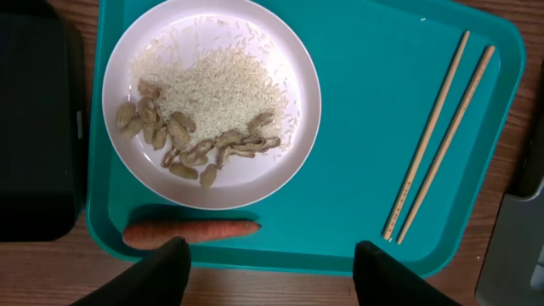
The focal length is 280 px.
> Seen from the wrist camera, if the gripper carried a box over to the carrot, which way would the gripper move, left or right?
Left.
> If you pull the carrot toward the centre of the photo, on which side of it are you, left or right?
Right.
